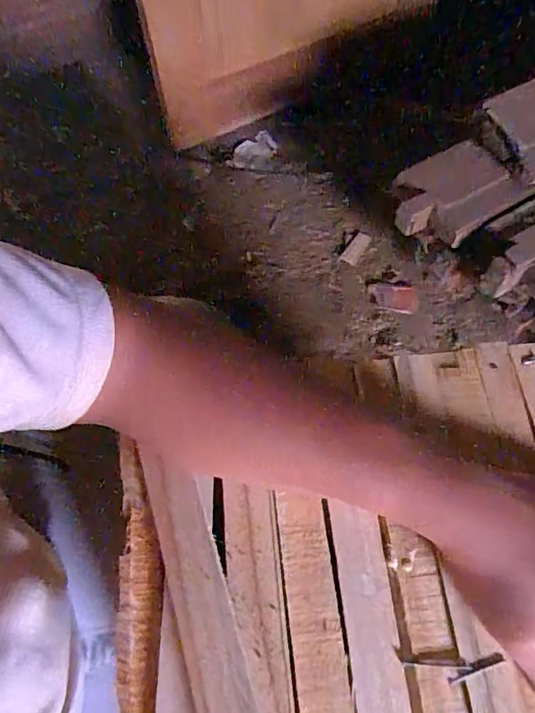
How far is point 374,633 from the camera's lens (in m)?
0.33

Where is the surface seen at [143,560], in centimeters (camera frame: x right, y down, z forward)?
(-8.5, 13.9, 34.9)

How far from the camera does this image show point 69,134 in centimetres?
56.7

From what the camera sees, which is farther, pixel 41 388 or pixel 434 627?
pixel 434 627

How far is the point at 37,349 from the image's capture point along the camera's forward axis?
283mm

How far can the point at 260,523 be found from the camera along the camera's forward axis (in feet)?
1.15

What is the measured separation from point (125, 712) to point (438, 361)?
0.32 metres

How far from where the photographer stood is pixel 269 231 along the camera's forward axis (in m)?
1.06

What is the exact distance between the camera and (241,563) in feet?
1.12

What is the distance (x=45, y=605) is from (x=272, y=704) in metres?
0.19

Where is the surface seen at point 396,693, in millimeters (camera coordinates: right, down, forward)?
(77, 202, 310)

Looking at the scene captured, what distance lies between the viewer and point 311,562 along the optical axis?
0.34 meters

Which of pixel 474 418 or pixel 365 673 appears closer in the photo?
pixel 365 673

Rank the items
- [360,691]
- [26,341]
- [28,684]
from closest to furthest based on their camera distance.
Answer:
[26,341] < [360,691] < [28,684]

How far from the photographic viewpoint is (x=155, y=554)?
1.147 ft

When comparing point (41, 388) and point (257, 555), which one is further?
point (257, 555)

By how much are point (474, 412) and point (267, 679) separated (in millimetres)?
227

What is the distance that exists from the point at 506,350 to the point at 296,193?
0.59 meters

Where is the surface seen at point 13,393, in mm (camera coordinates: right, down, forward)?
(-139, 20, 277)

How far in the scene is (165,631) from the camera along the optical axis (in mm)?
326

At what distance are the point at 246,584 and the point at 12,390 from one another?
0.625 ft

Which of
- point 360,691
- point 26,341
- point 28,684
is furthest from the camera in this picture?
point 28,684

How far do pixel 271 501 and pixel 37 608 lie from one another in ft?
0.61
